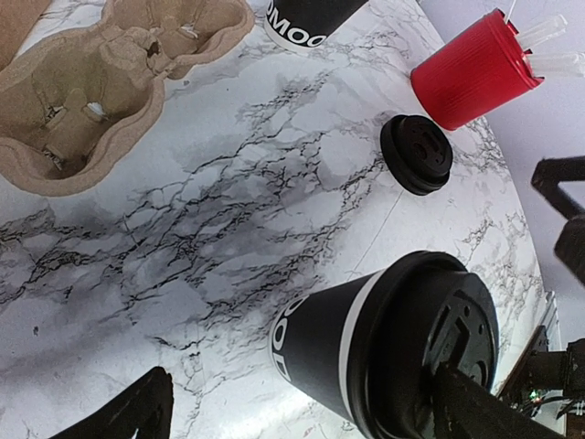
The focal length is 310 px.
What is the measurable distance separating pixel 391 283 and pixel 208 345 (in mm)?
125

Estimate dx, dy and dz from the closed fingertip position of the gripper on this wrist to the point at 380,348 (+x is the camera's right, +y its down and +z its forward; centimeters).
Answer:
(2.6, -1.3, 0.1)

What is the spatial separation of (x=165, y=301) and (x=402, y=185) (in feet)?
0.772

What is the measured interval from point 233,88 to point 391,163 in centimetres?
16.2

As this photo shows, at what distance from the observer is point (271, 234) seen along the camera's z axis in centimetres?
21.5

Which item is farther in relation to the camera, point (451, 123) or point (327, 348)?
point (451, 123)

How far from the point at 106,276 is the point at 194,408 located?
3.75 inches

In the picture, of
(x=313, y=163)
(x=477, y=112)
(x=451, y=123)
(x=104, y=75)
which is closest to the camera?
(x=104, y=75)

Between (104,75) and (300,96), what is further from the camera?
(300,96)

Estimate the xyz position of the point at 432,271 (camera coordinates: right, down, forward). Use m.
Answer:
(0.053, 0.018, 0.112)

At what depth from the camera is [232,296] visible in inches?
7.49

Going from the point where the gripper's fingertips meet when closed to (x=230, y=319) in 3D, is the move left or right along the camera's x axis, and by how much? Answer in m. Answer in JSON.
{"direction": "left", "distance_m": 0.043}

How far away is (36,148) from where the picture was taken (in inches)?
5.48

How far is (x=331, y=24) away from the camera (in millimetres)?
236

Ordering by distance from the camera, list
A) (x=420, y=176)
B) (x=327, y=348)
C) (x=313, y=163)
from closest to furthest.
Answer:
(x=327, y=348)
(x=313, y=163)
(x=420, y=176)

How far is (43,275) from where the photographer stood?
0.136 meters

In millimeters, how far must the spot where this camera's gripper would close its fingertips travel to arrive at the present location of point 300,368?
37

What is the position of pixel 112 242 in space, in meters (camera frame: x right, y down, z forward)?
(-0.111, 0.010, 0.162)

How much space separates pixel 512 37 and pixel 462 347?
0.328 m

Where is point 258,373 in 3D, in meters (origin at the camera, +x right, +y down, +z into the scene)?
(-0.026, 0.096, 0.184)

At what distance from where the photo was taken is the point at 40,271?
0.445 feet

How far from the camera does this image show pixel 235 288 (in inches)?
7.56

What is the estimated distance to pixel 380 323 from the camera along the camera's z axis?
97 millimetres

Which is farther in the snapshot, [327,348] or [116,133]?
[116,133]

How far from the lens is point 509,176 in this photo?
460 millimetres

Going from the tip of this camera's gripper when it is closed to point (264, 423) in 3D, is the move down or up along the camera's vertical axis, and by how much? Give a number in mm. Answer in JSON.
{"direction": "down", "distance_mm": 79}

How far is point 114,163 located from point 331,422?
8.74 inches
